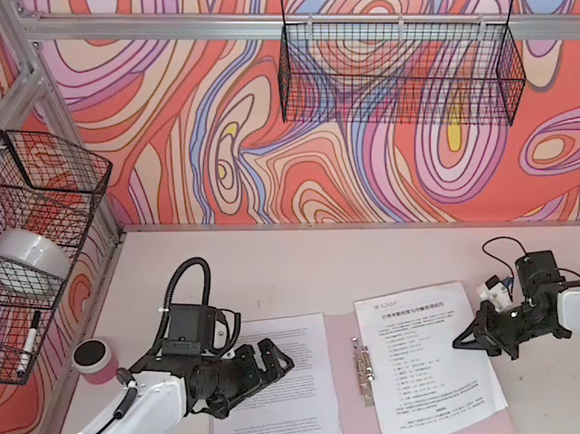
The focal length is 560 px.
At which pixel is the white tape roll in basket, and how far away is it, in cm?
(32, 262), 73.7 cm
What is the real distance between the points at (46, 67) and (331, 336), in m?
0.69
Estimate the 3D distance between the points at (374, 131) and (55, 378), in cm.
76.6
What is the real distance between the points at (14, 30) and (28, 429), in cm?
66.2
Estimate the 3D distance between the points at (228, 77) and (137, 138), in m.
0.24
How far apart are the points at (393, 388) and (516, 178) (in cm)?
54.2
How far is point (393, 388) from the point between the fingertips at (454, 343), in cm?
13.7
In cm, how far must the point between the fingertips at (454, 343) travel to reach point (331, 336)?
22.6
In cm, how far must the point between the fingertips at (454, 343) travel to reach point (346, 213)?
41.9
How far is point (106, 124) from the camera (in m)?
1.08
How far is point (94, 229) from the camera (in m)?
1.22
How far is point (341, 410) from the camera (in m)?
0.94
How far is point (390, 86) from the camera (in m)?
1.04
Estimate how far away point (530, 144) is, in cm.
113.8
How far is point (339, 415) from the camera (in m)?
0.94
